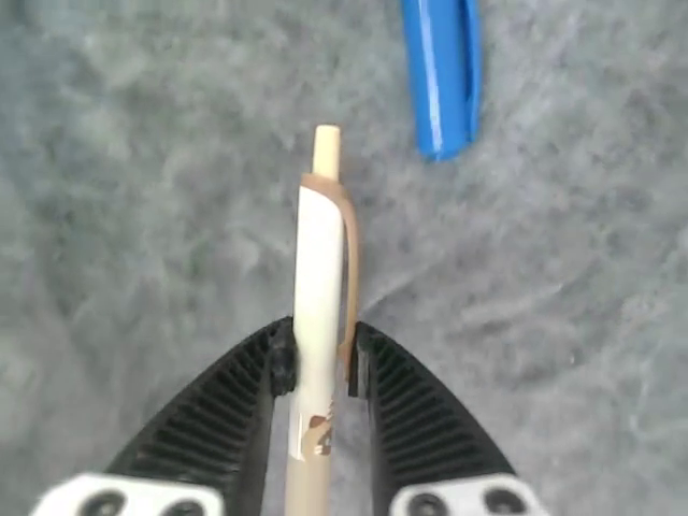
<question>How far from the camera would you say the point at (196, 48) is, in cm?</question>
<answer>approximately 13.4 cm</answer>
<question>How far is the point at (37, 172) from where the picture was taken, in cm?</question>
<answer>approximately 14.7 cm</answer>
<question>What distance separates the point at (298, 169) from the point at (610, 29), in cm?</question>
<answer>approximately 9.3 cm</answer>
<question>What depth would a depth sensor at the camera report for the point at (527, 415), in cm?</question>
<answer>approximately 17.0 cm</answer>
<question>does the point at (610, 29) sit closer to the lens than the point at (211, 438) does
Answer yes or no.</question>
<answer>no</answer>
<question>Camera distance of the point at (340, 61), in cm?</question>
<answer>approximately 13.4 cm</answer>
